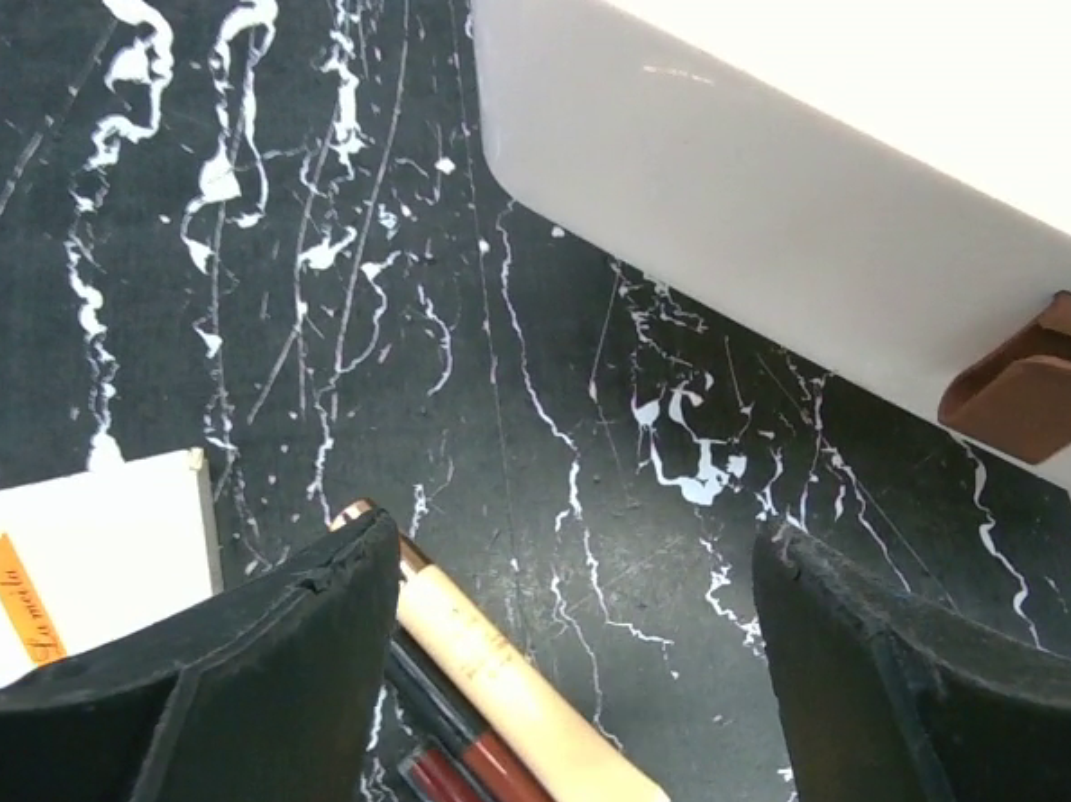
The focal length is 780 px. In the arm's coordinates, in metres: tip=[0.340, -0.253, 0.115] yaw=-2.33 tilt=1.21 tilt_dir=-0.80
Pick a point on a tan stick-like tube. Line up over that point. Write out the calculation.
Tan stick-like tube: at (603, 792)
Going straight down, the gripper lands at: (551, 600)
Offset right in the image: about 0.015 m
Offset up in the image: about -0.053 m
Image right, in the arm's axes = (cos(yaw), sin(yaw)) = (cos(-2.33), sin(-2.33)) = (-0.688, -0.725)
Image up, in the arm's axes = (-sin(yaw), cos(yaw)) = (0.725, -0.688)
Move = offset right * image right + offset up * image up = 0.015 * (-0.688, -0.725) + (-0.053) * (0.725, -0.688) = (-0.049, 0.026) m
Target = tip + move = (0.340, -0.253) + (-0.049, 0.026) = (0.291, -0.227) m
Length of the move = sqrt((-0.049)^2 + 0.026^2) = 0.055 m
Already lined up (within 0.02 m)? 0.055 >= 0.02, so no
